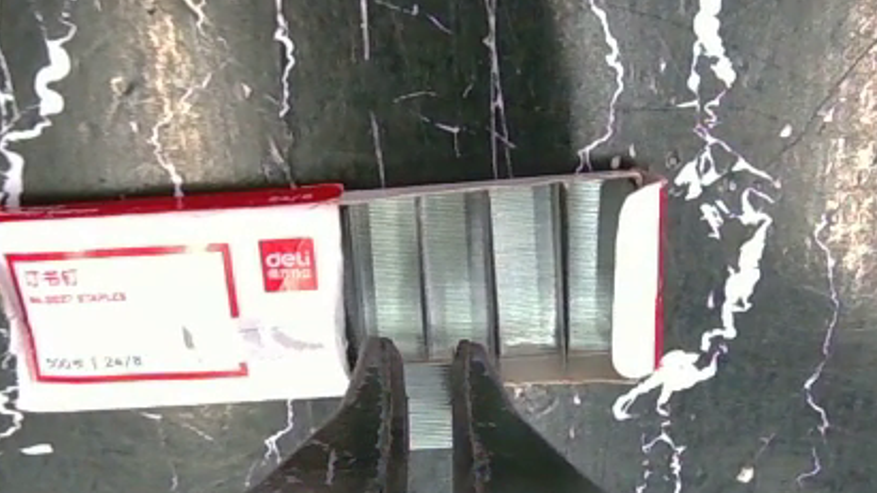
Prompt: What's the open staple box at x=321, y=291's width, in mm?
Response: To grasp the open staple box at x=321, y=291, the gripper must open about 40 mm.

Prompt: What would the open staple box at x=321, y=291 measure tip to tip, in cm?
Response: The overall length of the open staple box at x=321, y=291 works out to 12 cm.

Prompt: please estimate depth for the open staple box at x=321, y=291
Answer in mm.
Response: The camera is separated from the open staple box at x=321, y=291 by 153 mm.

